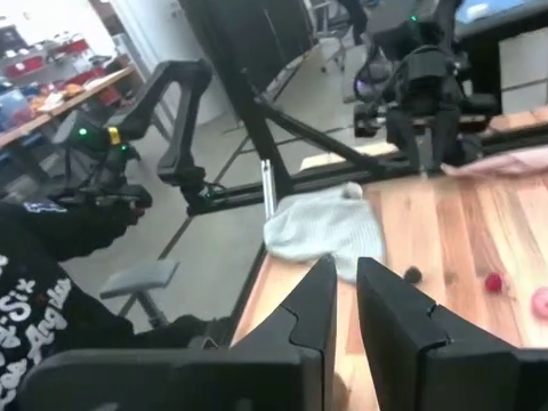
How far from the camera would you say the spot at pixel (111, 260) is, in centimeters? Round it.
About 294 cm from the camera.
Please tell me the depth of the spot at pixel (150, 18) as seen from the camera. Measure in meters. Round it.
Maybe 4.00 m.
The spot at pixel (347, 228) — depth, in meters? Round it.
It's roughly 0.66 m from the lens.
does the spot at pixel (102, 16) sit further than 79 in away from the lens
Yep.
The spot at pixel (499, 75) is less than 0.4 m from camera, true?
Nope.
